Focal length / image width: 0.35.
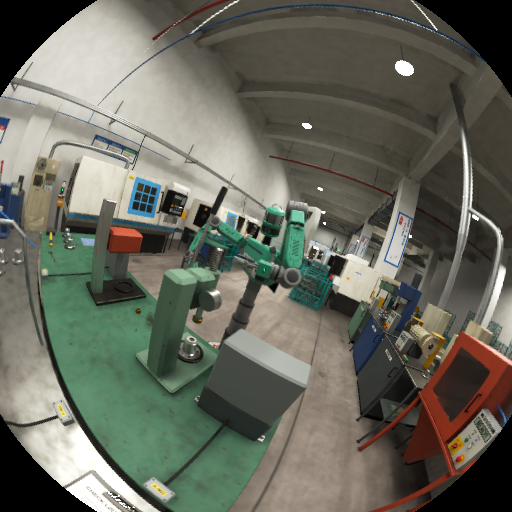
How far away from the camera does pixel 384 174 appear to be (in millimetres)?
7722

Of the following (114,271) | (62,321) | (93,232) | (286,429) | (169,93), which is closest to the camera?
(62,321)

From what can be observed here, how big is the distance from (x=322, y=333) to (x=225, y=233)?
308.2cm

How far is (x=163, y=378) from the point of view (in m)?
0.482

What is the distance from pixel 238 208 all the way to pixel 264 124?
4939 mm

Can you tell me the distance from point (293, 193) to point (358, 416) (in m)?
17.293

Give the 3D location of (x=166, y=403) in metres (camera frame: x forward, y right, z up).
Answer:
(0.409, -0.297, -0.490)

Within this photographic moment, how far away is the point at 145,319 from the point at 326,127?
935.2cm

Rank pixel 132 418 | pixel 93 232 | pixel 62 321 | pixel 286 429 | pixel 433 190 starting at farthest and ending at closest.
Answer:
1. pixel 433 190
2. pixel 93 232
3. pixel 286 429
4. pixel 62 321
5. pixel 132 418

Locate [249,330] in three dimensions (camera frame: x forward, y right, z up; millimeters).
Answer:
(2619, -99, -1140)

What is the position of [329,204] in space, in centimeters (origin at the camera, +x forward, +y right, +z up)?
(1789.6, 790.1, 553.6)

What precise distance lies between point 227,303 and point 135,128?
4572 mm

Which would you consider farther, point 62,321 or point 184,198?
point 184,198

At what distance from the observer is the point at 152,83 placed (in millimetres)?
2729

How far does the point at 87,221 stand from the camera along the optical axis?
2.070 meters

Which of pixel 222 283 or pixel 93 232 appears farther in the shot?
pixel 222 283

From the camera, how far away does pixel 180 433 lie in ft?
1.056

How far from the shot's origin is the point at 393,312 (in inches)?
81.68

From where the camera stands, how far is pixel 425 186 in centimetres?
518.2

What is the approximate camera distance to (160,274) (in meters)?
3.181

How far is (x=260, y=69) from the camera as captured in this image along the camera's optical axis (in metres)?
4.116

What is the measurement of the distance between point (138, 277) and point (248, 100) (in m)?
8.314

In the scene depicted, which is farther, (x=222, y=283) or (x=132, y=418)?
(x=222, y=283)
